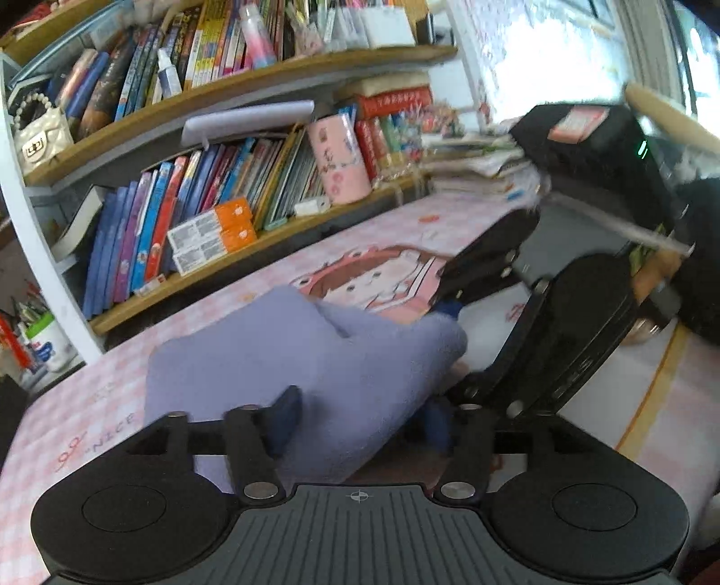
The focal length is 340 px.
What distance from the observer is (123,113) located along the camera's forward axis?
40.0 cm

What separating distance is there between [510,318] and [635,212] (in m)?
0.164

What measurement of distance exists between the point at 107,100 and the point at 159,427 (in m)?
0.627

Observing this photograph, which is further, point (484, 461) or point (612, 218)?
point (612, 218)

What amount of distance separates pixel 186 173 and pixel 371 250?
0.364 meters

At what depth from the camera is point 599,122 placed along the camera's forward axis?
0.090 m

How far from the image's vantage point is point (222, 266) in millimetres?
530

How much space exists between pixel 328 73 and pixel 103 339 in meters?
0.677

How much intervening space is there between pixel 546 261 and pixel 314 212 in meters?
0.490

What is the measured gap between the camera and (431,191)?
0.678m

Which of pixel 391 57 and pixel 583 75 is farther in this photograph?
pixel 583 75

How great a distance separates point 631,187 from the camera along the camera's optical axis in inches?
3.74

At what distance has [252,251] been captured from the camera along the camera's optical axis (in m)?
0.550

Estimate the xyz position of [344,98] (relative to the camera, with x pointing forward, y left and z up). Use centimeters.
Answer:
(66.9, 3.9, 49.3)

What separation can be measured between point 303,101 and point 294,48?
20.3 cm

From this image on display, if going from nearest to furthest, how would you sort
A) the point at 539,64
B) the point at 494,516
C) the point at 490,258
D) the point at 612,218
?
1. the point at 494,516
2. the point at 612,218
3. the point at 490,258
4. the point at 539,64

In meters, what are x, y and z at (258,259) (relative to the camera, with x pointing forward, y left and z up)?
(0.591, 0.185, 0.095)

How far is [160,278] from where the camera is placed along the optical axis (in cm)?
51.4

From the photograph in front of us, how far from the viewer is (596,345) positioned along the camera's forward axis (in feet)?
0.365

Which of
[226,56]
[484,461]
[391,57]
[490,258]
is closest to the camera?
[484,461]

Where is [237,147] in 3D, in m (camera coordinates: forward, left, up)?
(0.529, 0.223, 0.296)

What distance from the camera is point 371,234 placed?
1.755 feet

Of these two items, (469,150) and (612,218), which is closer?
(612,218)
